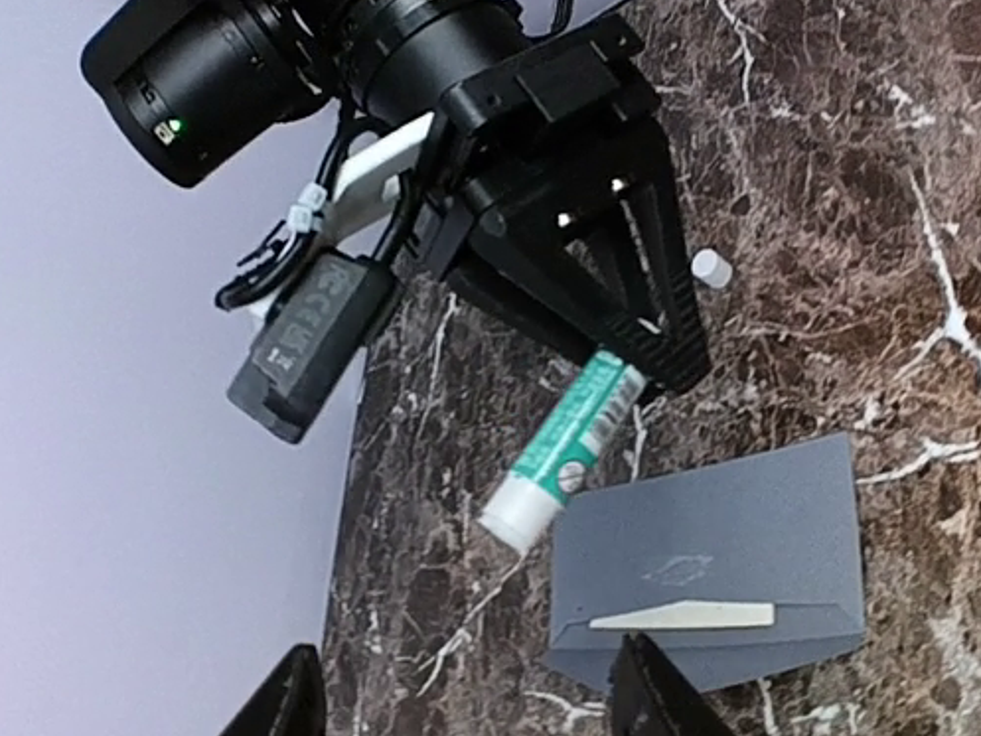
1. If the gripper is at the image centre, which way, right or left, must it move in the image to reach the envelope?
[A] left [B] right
B
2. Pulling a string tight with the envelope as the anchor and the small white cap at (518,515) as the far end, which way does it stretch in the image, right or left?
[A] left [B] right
A
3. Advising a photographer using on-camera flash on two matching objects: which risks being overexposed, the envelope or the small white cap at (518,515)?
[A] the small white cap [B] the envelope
A
